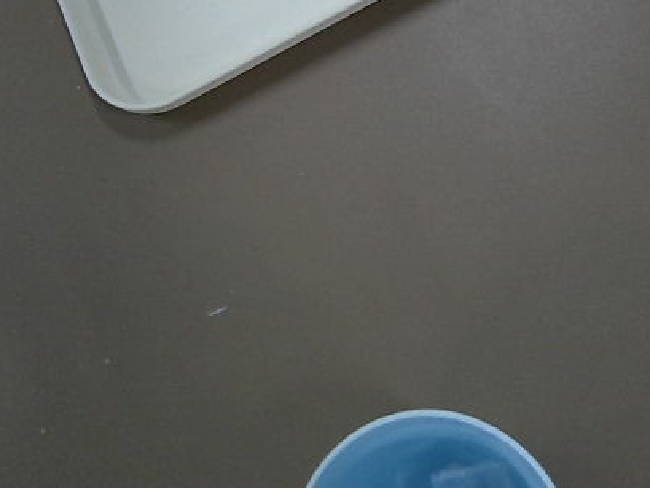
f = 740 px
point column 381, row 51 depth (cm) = 33.3
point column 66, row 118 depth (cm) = 36.4
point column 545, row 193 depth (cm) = 29.8
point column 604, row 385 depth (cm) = 27.4
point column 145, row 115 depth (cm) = 35.4
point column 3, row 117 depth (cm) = 37.3
